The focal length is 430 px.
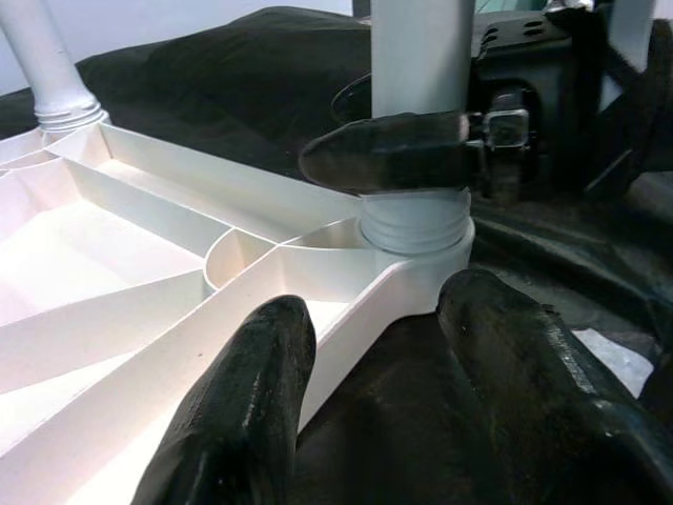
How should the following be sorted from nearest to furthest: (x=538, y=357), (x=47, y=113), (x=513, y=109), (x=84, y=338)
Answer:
(x=538, y=357), (x=513, y=109), (x=84, y=338), (x=47, y=113)

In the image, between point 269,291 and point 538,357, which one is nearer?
point 538,357

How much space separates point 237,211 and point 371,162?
15.0 centimetres

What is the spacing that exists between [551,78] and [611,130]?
24 millimetres

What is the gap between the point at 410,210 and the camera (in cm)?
17.0

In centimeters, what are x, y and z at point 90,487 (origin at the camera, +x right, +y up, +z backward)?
(-8.1, -7.6, -13.8)

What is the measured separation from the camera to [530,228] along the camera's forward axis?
24.6 cm

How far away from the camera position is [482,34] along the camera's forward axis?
16.2 centimetres

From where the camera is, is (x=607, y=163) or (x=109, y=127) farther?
(x=109, y=127)

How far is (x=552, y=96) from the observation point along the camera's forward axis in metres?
0.127

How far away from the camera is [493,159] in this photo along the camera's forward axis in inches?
5.16

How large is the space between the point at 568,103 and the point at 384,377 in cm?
12.3

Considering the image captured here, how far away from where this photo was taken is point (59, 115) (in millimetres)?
332

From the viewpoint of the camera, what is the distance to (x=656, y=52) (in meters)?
0.120

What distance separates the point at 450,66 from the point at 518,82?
2.5 centimetres

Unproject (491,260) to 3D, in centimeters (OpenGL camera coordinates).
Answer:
(8.4, -0.4, -23.8)

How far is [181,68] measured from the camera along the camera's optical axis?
45.2cm

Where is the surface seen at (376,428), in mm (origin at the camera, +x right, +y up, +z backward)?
(14, -68, -166)

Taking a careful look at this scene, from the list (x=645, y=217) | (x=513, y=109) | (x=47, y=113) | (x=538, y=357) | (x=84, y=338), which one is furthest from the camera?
(x=47, y=113)

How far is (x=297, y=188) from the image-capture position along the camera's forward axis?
23.6cm

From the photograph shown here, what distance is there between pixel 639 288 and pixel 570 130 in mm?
124

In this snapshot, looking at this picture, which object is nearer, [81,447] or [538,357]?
[538,357]

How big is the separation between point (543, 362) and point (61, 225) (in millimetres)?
310
